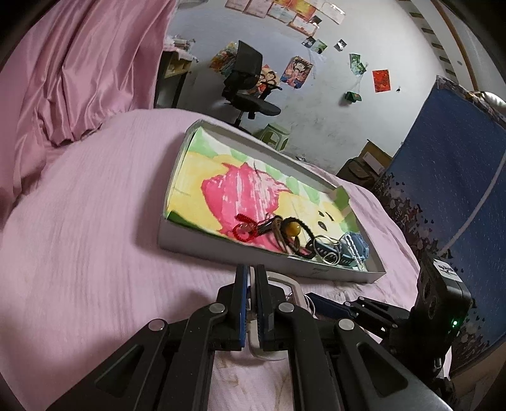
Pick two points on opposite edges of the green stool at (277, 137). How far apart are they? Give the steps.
Actual size ≈ 29.0 cm
Opposite edges: (263, 129), (287, 143)
Size in the image = √((287 − 263)² + (143 − 129)²) = 28 px
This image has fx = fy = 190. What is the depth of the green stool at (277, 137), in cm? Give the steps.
Distance from the camera = focal length × actual size / size in the image = 190 × 29.0 / 28 = 196.8 cm
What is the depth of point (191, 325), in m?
0.065
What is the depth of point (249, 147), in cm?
35.1
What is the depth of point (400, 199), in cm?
105.3
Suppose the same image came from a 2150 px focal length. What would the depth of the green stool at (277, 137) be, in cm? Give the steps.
Distance from the camera = focal length × actual size / size in the image = 2150 × 29.0 / 28 = 2226.8 cm
